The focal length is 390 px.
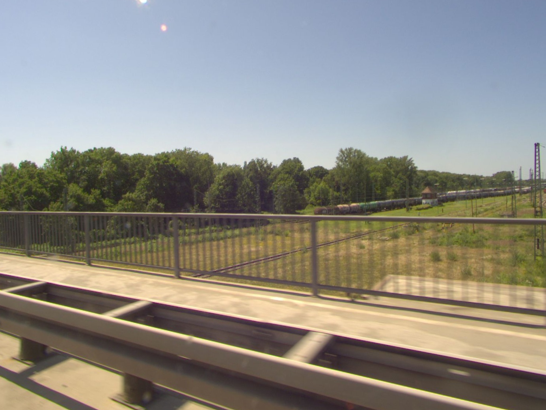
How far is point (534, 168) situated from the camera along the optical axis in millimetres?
48163

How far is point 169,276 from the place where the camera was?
4595cm

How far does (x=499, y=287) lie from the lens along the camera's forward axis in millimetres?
35740

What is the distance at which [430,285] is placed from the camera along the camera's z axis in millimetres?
39504

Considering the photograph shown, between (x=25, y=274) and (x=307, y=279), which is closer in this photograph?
(x=25, y=274)

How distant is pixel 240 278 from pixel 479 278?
2550cm

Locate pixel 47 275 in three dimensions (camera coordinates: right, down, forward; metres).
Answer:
(-3.87, 1.16, 6.38)

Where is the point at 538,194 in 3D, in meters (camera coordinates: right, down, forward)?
(31.49, -1.25, 48.36)

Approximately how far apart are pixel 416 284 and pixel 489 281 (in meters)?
7.35

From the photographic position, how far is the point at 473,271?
151ft

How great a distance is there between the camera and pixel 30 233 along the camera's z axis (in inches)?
327

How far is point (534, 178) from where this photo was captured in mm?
48331

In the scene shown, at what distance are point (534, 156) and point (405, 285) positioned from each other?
23.6m

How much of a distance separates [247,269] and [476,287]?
2522 centimetres

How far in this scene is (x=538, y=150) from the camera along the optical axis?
47992 mm

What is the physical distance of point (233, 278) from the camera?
142ft

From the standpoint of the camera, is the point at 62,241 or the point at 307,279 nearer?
the point at 62,241

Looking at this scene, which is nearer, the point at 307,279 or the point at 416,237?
the point at 307,279

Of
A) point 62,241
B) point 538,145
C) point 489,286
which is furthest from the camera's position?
point 538,145

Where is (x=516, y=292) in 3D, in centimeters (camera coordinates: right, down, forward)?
(2026, 704, 3393)

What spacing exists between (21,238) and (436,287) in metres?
38.0

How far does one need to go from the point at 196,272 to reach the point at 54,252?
41554mm

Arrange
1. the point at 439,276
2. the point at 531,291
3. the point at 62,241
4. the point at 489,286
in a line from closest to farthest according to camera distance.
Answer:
the point at 62,241 → the point at 531,291 → the point at 489,286 → the point at 439,276
